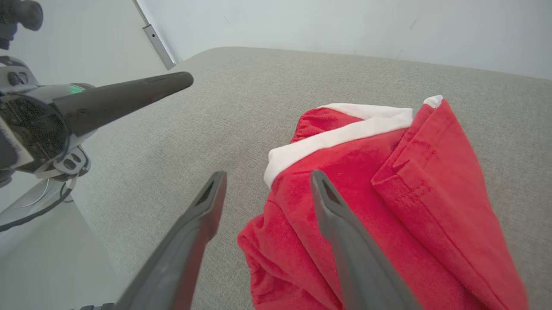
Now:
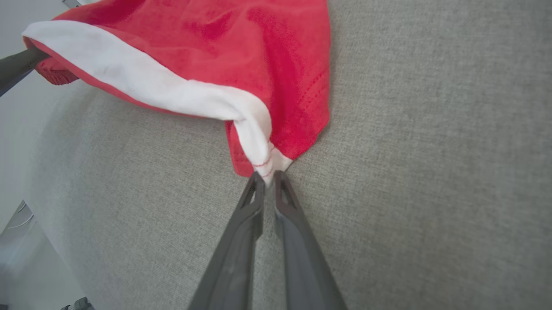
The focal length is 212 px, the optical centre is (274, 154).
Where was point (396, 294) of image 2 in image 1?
out of view
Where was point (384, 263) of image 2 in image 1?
out of view
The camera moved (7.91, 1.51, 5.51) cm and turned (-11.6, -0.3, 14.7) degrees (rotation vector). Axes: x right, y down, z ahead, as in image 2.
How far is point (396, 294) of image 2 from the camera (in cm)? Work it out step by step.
Match in image 1: out of view, so can't triangulate
Estimated depth ≈ 7.1 cm
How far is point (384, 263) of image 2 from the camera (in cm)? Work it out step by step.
Match in image 1: out of view, so can't triangulate
Estimated depth ≈ 7.5 cm
